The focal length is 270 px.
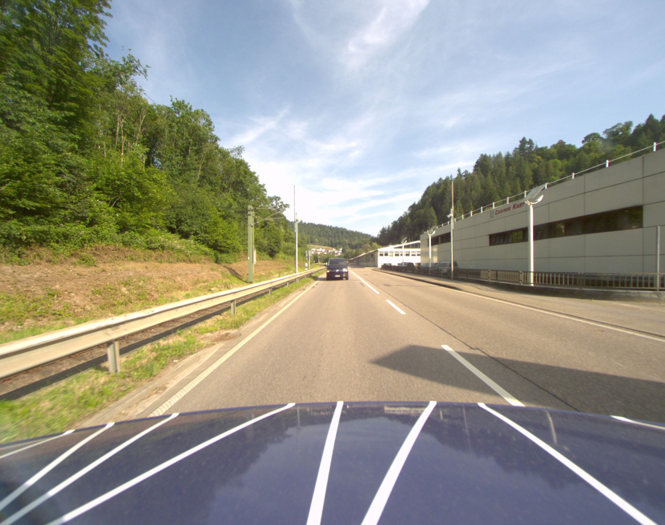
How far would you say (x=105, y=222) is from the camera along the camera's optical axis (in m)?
18.1

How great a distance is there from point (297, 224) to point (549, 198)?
62.0 ft

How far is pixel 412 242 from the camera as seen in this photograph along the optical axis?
218ft

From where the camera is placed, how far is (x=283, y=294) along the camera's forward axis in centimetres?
1343

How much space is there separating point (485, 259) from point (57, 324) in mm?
33637

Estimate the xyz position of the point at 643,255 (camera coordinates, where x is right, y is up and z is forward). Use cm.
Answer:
(1651, 34, 1401)

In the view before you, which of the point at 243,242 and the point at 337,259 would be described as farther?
the point at 243,242

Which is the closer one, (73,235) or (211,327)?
(211,327)

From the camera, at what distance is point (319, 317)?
8496mm

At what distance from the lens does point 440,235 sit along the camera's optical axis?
144ft

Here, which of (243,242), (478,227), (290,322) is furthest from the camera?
(243,242)

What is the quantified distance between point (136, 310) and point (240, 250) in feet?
83.8

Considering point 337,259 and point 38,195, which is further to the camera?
point 337,259

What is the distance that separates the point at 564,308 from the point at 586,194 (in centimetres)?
1369

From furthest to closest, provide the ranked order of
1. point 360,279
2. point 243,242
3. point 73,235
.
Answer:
1. point 243,242
2. point 360,279
3. point 73,235

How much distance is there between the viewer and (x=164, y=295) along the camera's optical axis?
16890 millimetres

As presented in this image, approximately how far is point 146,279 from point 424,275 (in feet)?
71.3

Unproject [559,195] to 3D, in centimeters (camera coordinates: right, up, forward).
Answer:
(1635, 478, 1920)

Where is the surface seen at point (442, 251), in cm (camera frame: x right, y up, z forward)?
(1720, 160, 4205)

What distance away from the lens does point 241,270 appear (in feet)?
108

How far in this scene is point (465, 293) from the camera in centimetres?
1258

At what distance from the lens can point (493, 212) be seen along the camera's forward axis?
28.4m

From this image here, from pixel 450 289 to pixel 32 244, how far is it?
2023 cm
